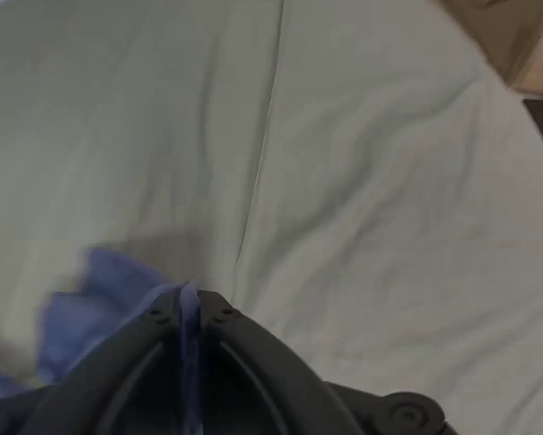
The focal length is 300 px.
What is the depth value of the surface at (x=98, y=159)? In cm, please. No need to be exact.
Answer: 29
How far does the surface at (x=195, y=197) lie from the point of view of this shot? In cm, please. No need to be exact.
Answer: 28
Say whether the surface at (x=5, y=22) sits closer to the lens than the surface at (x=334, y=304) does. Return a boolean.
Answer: False
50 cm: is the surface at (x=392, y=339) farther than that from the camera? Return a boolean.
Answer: False
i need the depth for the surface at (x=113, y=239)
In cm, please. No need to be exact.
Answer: 26
